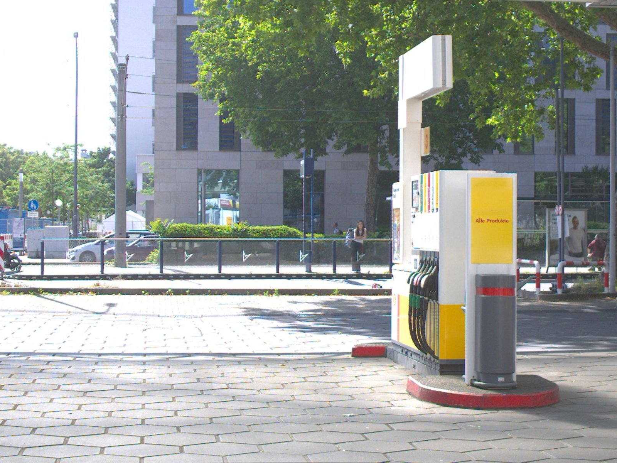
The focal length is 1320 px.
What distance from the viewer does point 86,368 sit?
13.4 metres

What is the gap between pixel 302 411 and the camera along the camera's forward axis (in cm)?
1043

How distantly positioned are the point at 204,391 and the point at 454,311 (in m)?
2.31

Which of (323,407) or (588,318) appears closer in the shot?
(323,407)

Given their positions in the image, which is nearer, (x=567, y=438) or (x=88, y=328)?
(x=567, y=438)

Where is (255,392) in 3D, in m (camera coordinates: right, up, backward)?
(-0.47, -1.40, -11.55)

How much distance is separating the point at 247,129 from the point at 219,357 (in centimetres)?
6321

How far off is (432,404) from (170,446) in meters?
2.81

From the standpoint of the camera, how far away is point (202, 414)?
1019 centimetres

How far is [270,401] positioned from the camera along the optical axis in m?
10.8

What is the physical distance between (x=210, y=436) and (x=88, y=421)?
122 cm

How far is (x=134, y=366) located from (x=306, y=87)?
165 ft

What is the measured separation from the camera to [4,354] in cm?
1454

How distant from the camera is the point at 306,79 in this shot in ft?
214

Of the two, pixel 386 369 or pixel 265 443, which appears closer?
pixel 265 443

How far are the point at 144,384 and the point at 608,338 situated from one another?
25.0 feet

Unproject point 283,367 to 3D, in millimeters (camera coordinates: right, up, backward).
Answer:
(-257, -1395, -13674)

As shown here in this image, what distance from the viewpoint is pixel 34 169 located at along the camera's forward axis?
71.7m

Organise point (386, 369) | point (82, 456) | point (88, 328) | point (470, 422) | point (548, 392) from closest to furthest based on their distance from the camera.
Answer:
1. point (82, 456)
2. point (470, 422)
3. point (548, 392)
4. point (386, 369)
5. point (88, 328)

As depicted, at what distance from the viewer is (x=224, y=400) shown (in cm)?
1093

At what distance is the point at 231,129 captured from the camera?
254ft

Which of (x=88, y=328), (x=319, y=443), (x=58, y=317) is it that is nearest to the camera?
(x=319, y=443)

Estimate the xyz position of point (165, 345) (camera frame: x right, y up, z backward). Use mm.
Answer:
(-1748, -1383, -16142)
